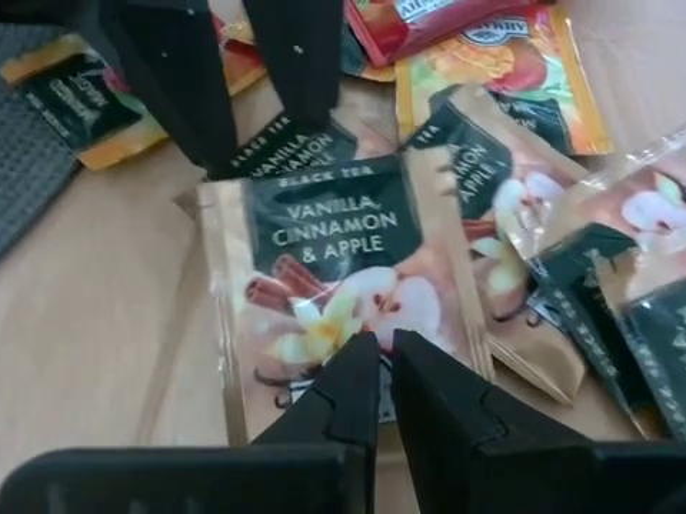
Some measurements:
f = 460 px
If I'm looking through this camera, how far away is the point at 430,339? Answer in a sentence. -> The distance from the camera to the point at 430,339 is 10.8 centimetres.
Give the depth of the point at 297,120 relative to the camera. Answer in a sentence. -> The point at 297,120 lies at roughly 10.8 centimetres from the camera.
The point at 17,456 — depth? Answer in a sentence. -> In this image, the depth of the point at 17,456 is roughly 10.7 centimetres.
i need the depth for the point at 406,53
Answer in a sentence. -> Relative to the camera, the point at 406,53 sits at a depth of 16.1 centimetres.
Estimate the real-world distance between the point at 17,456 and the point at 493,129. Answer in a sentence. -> In the real scene, the point at 17,456 and the point at 493,129 are separated by 15.3 centimetres, point to point.
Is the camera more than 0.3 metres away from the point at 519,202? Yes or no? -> no
